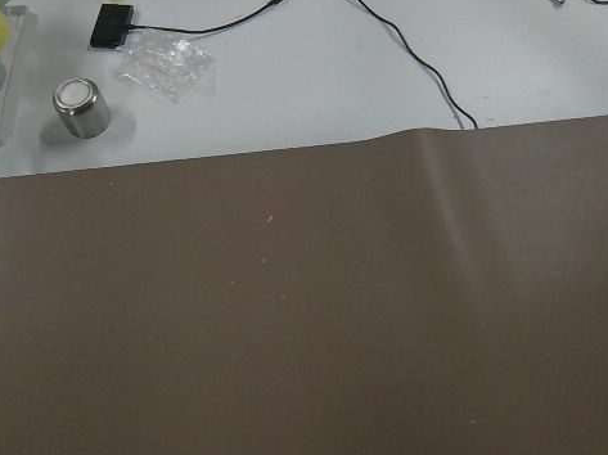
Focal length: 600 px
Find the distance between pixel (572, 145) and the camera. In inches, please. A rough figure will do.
23 inches
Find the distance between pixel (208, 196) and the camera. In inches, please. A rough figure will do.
23 inches
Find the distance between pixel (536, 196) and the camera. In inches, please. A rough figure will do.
23 inches
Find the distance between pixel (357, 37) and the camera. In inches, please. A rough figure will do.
31 inches
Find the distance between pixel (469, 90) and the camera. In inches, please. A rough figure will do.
30 inches
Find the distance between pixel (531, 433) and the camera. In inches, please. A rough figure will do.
19 inches
